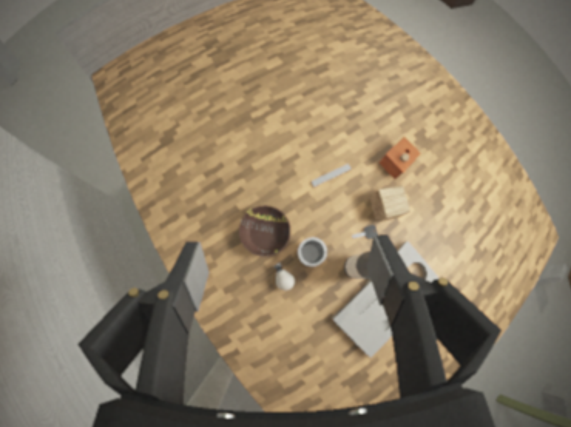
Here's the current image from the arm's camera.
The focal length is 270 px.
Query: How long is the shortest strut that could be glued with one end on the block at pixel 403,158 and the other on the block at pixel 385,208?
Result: 3.0 centimeters
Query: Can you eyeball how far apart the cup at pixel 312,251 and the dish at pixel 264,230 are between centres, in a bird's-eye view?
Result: 8.5 centimeters
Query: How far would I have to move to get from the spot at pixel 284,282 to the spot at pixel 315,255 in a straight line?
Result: 7.5 centimeters
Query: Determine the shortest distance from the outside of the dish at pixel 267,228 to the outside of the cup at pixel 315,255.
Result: 1.9 centimeters
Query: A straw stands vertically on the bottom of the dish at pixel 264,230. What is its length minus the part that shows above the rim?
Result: 2.6 centimeters
